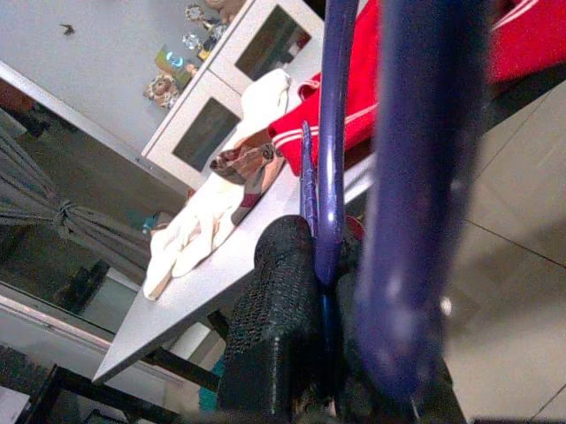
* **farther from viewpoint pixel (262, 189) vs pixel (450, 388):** pixel (262, 189)
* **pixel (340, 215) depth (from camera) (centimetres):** 7
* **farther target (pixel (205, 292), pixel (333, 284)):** pixel (205, 292)
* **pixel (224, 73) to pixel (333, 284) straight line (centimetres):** 116
